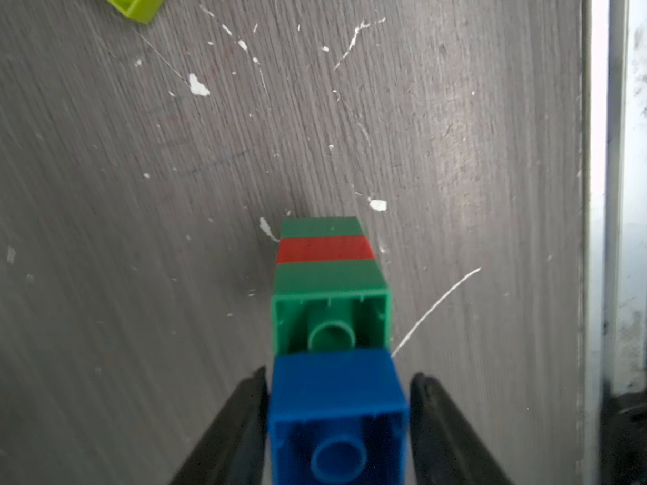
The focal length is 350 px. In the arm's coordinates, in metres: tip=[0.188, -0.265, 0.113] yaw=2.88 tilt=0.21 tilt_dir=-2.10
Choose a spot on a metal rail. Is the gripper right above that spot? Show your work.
Metal rail: at (639, 169)
Spot straight below the gripper: (332, 400)
Offset right in the image: about 0.180 m
Offset up in the image: about 0.036 m
Image right, in the arm's axes = (cos(yaw), sin(yaw)) = (cos(2.88), sin(2.88)) = (-0.966, 0.259)
Image up, in the arm's axes = (-sin(yaw), cos(yaw)) = (-0.259, -0.966)
Move = offset right * image right + offset up * image up = 0.180 * (-0.966, 0.259) + 0.036 * (-0.259, -0.966) = (-0.183, 0.012) m
New position = tip + move = (0.188, -0.265) + (-0.183, 0.012) = (0.005, -0.253) m
Length of the move = sqrt((-0.183)^2 + 0.012^2) = 0.183 m
Lined up (within 0.02 m)? 0.183 >= 0.02, so no
